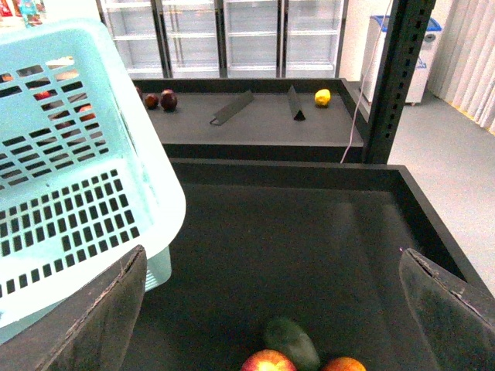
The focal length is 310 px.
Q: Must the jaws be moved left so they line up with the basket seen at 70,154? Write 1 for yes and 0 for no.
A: 1
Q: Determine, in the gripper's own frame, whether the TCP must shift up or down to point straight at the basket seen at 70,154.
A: down
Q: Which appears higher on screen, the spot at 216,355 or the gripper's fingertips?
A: the gripper's fingertips
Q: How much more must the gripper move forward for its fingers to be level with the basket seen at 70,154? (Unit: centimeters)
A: 30.6 centimeters
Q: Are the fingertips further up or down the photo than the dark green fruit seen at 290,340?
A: up
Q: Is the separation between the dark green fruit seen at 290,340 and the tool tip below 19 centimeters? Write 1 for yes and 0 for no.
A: 0
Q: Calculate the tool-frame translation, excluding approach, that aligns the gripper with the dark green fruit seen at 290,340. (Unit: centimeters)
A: 5.4 centimeters to the right and 34.6 centimeters down
